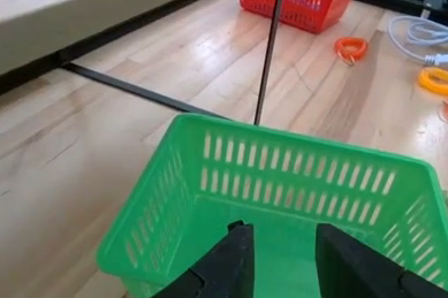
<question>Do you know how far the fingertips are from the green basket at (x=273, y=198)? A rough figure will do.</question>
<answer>14 centimeters</answer>
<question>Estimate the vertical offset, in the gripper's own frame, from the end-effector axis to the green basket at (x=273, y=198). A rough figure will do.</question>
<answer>4 centimeters down</answer>
